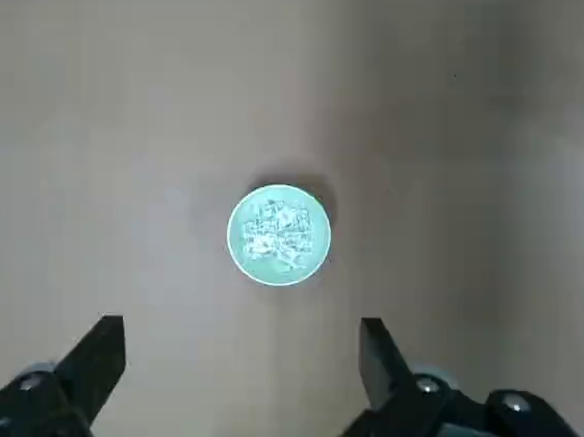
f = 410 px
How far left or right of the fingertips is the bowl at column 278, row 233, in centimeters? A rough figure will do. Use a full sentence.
Laterally, the bowl at column 278, row 233 lies away from the gripper tips by 2 cm right.
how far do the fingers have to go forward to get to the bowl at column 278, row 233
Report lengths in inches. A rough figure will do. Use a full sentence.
The fingertips would come level with the bowl at column 278, row 233 after a forward move of 16 in.
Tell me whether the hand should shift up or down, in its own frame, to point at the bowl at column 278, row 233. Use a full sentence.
In the end effector's frame, pointing straight at the bowl at column 278, row 233 requires the gripper to move down.
